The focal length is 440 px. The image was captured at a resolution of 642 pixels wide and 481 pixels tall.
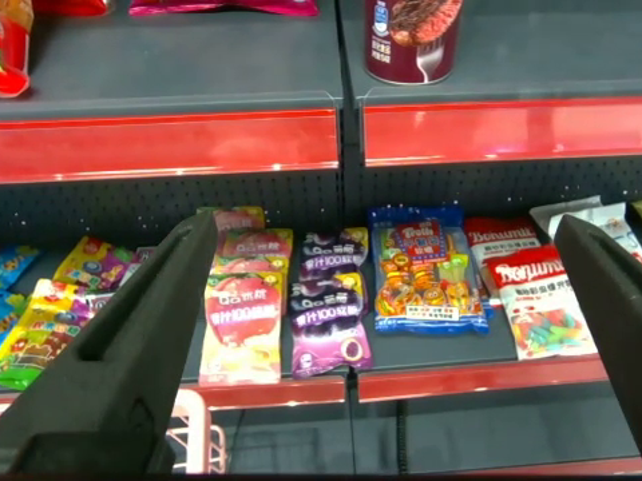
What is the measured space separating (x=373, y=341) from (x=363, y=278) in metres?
0.111

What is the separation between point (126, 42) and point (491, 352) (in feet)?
1.895

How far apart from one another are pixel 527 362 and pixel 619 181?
0.420 m

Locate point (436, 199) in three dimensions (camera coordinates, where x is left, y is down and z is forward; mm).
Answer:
(-212, -74, 788)

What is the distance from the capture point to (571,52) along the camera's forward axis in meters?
0.348

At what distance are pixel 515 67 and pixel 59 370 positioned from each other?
0.358m

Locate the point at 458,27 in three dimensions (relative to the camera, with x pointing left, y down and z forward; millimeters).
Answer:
(-96, -149, 301)

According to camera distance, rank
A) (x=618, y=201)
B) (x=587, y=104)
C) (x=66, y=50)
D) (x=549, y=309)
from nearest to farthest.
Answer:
1. (x=587, y=104)
2. (x=66, y=50)
3. (x=549, y=309)
4. (x=618, y=201)

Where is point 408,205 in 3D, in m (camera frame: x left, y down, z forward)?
(-0.161, -0.064, 0.793)

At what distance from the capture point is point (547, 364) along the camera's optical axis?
0.608 metres

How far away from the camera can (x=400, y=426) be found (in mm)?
821

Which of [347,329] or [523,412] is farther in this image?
[523,412]

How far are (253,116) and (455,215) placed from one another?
0.519 meters

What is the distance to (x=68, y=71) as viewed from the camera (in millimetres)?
382

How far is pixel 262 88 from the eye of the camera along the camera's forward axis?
0.330 metres

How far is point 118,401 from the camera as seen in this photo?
7.5 centimetres

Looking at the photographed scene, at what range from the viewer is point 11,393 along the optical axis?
2.336ft

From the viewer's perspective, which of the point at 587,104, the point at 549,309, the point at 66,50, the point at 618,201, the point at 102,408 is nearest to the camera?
the point at 102,408

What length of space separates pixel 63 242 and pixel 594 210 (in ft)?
3.198

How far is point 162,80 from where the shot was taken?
1.164 feet

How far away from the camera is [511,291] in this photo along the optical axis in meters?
0.648

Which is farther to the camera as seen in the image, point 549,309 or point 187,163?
point 549,309
